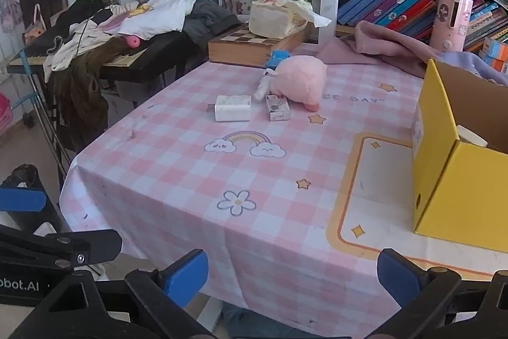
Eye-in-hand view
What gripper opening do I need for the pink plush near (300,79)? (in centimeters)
7.7
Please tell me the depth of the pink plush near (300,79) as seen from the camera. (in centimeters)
43.3
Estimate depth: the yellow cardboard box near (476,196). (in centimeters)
24.3
